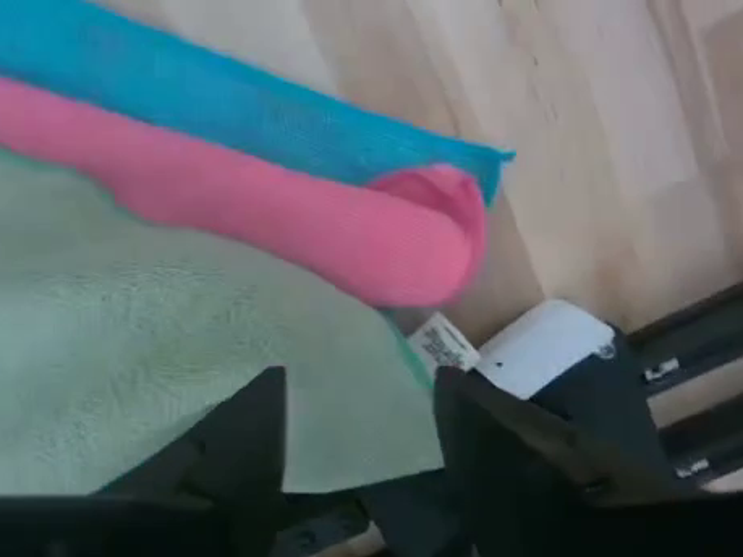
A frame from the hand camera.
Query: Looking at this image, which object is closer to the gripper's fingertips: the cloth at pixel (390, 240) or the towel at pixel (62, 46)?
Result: the cloth
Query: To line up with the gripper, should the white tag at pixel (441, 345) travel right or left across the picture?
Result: left
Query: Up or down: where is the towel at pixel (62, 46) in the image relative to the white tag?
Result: up
